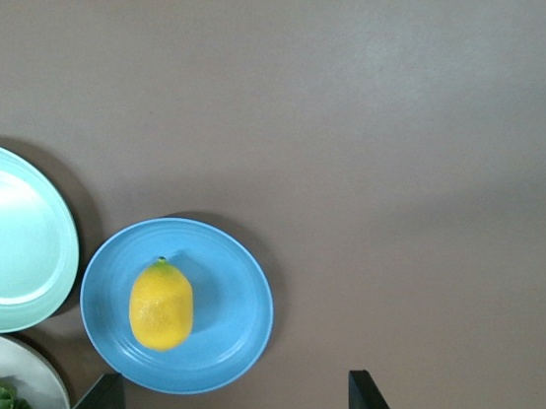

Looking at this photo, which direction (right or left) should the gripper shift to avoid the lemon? right
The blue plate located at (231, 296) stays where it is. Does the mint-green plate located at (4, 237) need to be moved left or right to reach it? right
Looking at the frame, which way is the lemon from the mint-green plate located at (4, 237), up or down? down
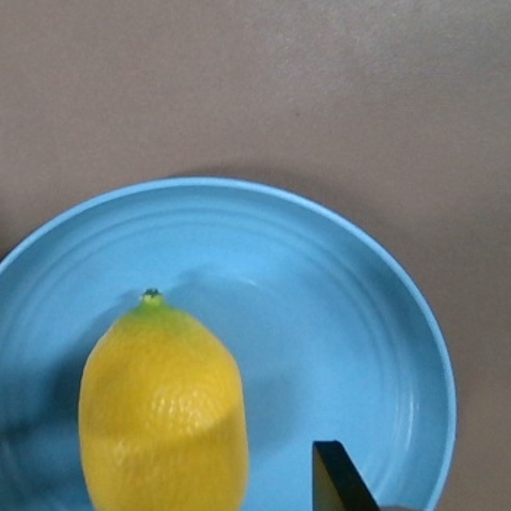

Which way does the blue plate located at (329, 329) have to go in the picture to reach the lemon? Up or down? down
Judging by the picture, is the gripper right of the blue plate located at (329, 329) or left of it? left
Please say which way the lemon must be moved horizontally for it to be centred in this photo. right
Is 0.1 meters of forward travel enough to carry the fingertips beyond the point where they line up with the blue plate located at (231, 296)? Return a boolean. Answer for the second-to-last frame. False
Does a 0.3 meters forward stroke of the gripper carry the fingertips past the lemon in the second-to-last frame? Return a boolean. True
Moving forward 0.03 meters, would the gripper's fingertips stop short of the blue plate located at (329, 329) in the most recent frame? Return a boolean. True
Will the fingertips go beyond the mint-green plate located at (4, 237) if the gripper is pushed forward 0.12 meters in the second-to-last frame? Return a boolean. False
